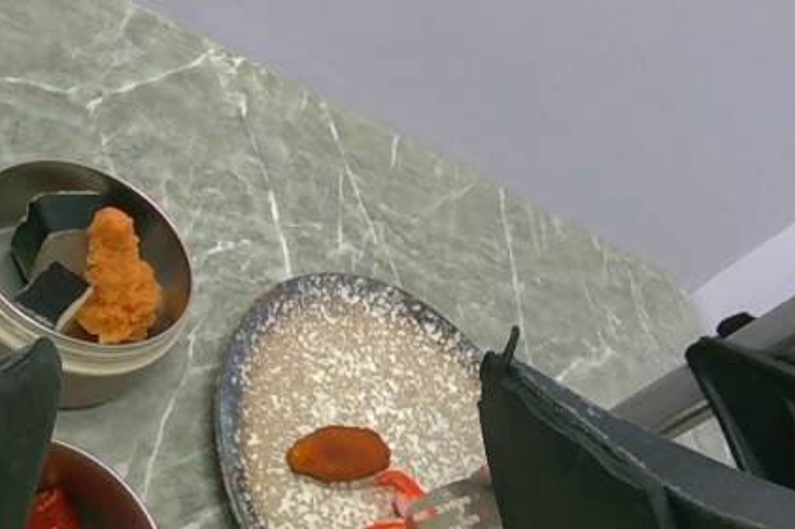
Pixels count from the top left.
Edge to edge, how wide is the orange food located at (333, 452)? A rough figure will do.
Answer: 3 centimeters
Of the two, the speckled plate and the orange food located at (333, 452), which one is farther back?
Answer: the speckled plate
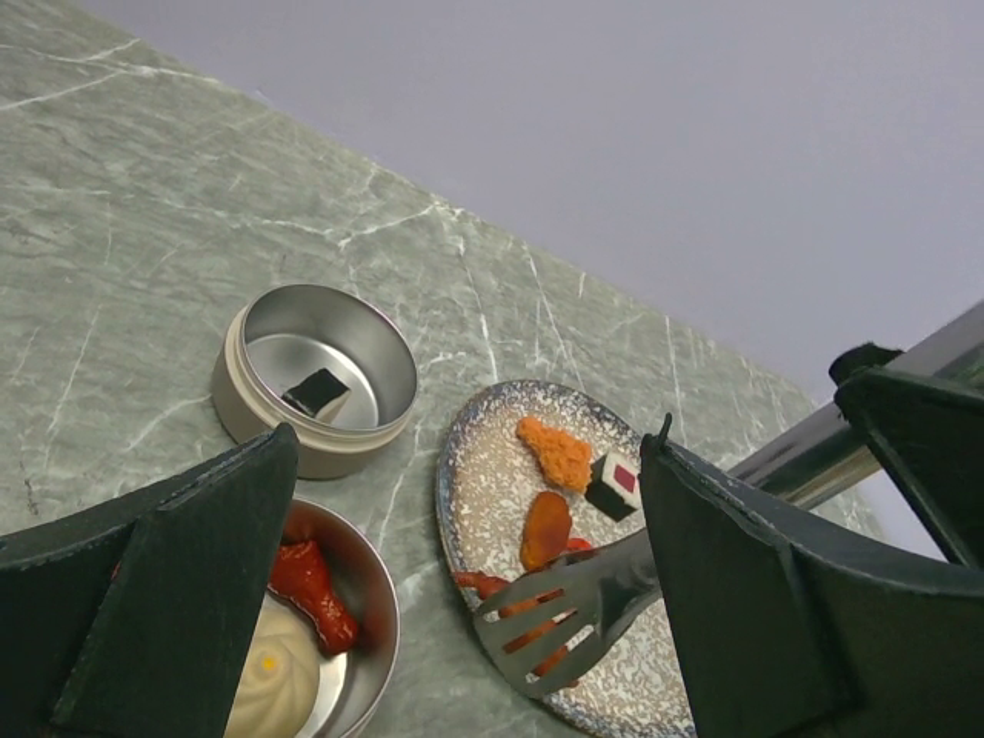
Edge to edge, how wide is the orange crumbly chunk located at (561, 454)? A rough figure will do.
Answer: 4 centimeters
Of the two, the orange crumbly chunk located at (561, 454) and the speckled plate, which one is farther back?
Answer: the orange crumbly chunk
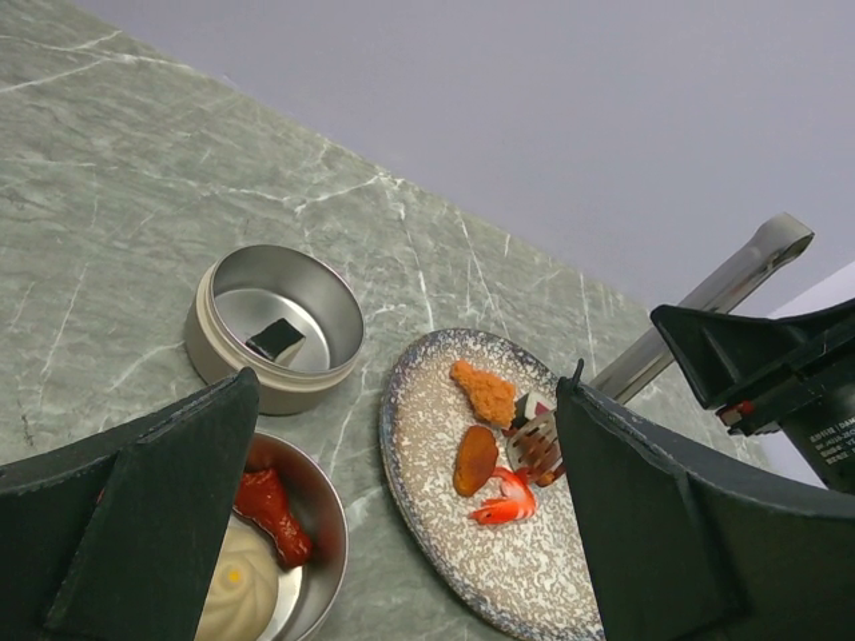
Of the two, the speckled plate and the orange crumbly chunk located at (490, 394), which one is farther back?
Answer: the orange crumbly chunk
